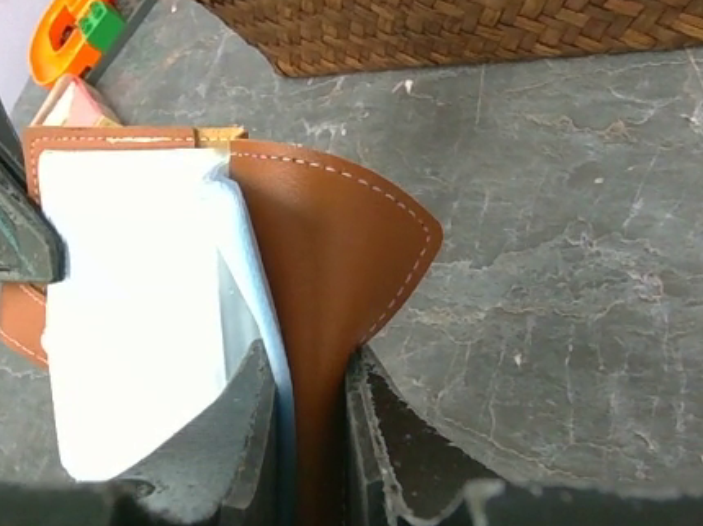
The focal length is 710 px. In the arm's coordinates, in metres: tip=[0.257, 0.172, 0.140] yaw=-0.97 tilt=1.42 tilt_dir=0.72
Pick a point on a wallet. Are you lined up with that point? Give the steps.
Wallet: at (349, 236)
Going straight down, the gripper lands at: (557, 466)
Error right in the picture: about 0.023 m (as if seen from straight overhead; perspective puts the point's pixel left of the landing spot)
Error up in the picture: about 0.011 m
Picture right, in the arm's axes = (cos(yaw), sin(yaw)) = (cos(-0.97), sin(-0.97)) = (0.565, -0.825)
Picture up, in the arm's axes = (-sin(yaw), cos(yaw)) = (0.825, 0.565)
Move = error right * picture right + error up * picture up = 0.023 * (0.565, -0.825) + 0.011 * (0.825, 0.565) = (0.022, -0.013) m
Target = tip + move = (0.257, 0.172) + (0.022, -0.013) = (0.279, 0.159) m
Distance to move = sqrt(0.022^2 + (-0.013)^2) = 0.026 m
Lined up (within 0.02 m)? 0.026 >= 0.02, so no
